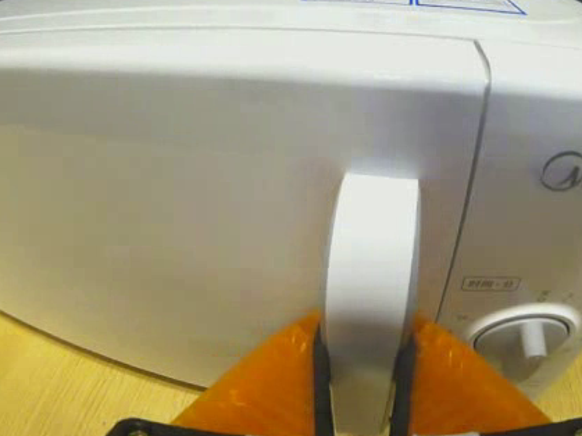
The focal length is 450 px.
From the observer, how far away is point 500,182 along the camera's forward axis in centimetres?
10.1

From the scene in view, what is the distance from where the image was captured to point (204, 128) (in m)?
0.110

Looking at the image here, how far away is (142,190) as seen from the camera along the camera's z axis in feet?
0.432

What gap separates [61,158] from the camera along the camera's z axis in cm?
13.3

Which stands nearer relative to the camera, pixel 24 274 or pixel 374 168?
pixel 374 168

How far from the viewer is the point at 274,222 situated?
0.415 feet

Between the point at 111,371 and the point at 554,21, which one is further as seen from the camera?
the point at 111,371

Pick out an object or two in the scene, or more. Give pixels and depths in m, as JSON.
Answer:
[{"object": "round white knob", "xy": [529, 338], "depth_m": 0.131}, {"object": "white microwave", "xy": [186, 179], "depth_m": 0.124}, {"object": "white vertical door handle", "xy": [374, 249], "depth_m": 0.101}]

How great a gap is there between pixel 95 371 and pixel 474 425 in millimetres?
258

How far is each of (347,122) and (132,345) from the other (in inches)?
7.17

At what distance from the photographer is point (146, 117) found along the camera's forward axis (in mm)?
112

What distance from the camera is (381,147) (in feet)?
0.334

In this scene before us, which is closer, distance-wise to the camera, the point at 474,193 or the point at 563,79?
the point at 563,79

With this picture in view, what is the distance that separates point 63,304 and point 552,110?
230 millimetres

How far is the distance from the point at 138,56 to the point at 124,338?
0.549 ft

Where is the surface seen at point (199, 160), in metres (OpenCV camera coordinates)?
(-0.024, -0.017, 0.118)

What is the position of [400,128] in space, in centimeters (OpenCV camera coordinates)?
(2.4, -2.3, 9.7)

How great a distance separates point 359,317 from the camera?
0.108m
